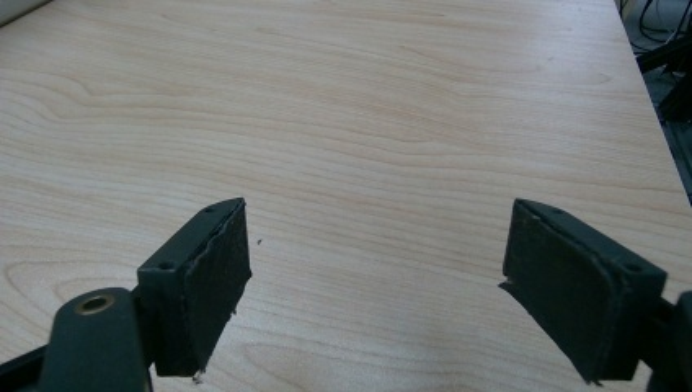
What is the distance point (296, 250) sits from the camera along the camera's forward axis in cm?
15.7

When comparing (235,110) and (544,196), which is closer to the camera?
(544,196)

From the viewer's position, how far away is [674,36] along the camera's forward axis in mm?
1103

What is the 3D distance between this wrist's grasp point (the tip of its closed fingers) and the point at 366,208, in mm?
58

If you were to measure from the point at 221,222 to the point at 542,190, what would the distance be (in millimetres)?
157

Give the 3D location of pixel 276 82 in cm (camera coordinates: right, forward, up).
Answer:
(-4.6, 23.6, 7.5)

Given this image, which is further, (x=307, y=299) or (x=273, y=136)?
(x=273, y=136)

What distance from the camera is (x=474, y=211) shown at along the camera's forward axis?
168 mm

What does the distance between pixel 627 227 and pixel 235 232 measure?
0.565ft

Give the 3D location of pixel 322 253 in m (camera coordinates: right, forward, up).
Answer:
(-0.010, 0.156, -0.026)

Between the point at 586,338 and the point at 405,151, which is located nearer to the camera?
the point at 586,338

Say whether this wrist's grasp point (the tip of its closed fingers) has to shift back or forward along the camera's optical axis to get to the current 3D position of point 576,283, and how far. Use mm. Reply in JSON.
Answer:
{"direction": "back", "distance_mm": 41}

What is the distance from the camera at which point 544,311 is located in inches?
3.24

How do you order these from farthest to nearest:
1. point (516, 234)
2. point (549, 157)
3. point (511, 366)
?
point (549, 157)
point (511, 366)
point (516, 234)

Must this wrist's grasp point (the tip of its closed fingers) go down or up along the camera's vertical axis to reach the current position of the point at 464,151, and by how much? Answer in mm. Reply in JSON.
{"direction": "up", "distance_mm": 31}

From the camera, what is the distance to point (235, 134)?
0.674 feet

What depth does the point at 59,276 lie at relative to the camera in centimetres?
15.2

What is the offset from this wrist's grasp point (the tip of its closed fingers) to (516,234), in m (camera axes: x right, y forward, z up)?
(0.035, -0.021, -0.003)

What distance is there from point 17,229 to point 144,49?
0.161 meters

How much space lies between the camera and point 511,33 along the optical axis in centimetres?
26.8

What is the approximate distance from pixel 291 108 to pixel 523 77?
0.153 metres

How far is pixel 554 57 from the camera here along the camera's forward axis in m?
0.246

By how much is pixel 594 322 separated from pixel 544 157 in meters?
0.142

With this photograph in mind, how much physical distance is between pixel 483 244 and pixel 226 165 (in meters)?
0.135

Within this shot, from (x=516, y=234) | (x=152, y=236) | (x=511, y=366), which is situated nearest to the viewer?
(x=516, y=234)

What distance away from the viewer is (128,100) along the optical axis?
0.228 meters

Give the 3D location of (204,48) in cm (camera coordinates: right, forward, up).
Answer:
(-10.6, 26.5, 11.1)
